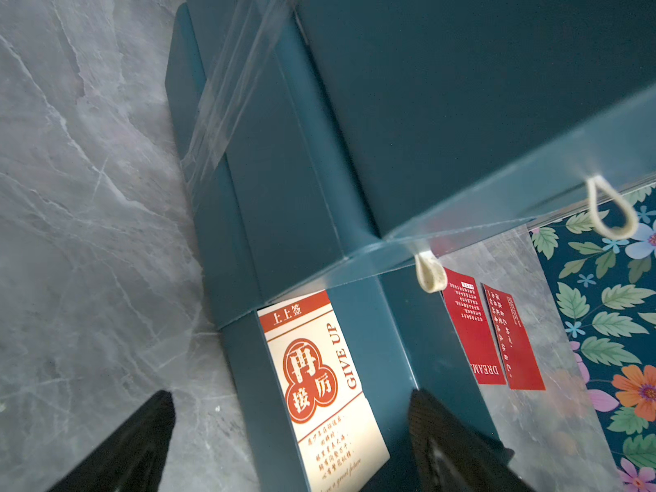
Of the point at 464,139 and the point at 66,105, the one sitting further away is the point at 66,105.
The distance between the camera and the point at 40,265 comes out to 14 centimetres.
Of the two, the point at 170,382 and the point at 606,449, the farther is the point at 606,449.
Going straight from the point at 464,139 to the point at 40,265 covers 21 centimetres.
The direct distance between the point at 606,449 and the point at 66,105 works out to 88 centimetres.
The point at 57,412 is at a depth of 12 centimetres.
